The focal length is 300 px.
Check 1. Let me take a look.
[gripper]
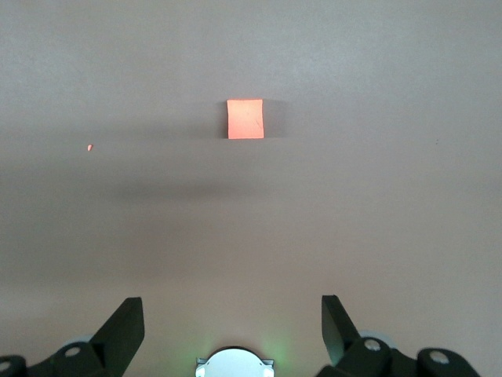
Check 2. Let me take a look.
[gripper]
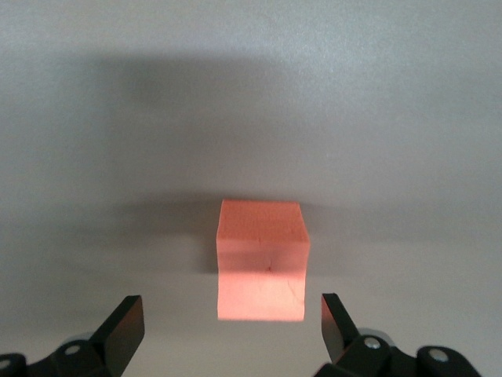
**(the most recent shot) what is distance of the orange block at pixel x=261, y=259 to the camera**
Roughly 0.190 metres.

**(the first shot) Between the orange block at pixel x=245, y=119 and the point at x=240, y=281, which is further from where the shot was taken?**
The more distant is the point at x=240, y=281.

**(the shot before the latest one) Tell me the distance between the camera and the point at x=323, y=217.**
It's about 0.615 metres away.

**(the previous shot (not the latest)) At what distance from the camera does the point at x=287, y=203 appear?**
About 0.607 metres from the camera.

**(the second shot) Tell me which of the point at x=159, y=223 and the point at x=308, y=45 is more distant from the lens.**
Probably the point at x=159, y=223.

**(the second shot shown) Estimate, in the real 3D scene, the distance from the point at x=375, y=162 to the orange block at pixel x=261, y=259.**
That's roughly 0.116 metres.

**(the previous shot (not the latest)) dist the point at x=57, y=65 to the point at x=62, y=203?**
It's about 0.264 metres.

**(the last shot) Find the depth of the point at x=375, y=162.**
Looks like 0.231 metres.

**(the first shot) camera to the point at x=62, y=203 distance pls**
Close to 0.612 metres.

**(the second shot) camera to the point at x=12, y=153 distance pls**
The point at x=12, y=153 sits about 0.227 metres away.

